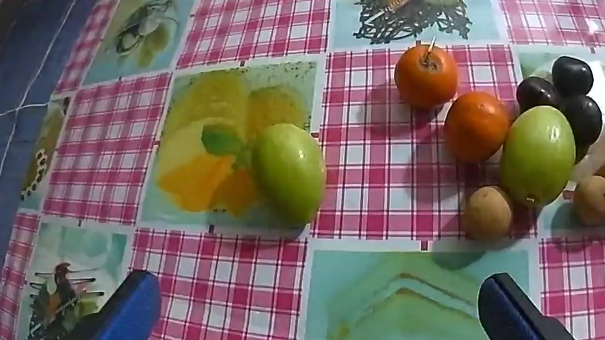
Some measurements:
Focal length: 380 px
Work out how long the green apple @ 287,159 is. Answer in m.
0.050 m
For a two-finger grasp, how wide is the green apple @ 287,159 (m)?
0.035 m
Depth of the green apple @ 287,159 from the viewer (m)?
0.185 m
